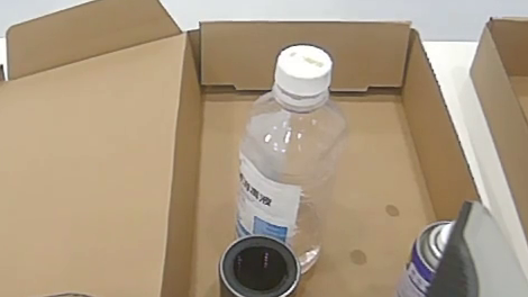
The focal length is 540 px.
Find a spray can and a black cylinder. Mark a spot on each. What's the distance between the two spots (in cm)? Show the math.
Spray can: at (417, 266), depth ≈ 31.6 cm
Black cylinder: at (257, 280), depth ≈ 35.1 cm
Offset across the image ≈ 9.1 cm
Depth offset = 35.1 − 31.6 = 3.5 cm
Distance = √(offset across the image² + depth offset²) = √(9.1² + 3.5²) = 9.7 cm
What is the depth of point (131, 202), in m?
0.394
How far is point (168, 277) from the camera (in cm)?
35.8
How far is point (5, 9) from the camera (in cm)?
227.0
